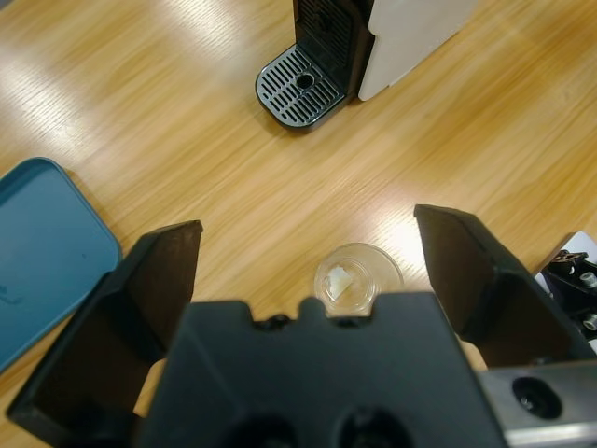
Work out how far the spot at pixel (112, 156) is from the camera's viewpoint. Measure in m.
0.314 m.
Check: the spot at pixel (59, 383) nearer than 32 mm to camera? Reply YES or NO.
NO.
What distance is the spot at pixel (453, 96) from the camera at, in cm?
33.2 cm.
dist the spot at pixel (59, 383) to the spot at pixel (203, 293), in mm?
250 mm.
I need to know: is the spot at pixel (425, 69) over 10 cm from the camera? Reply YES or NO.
YES.
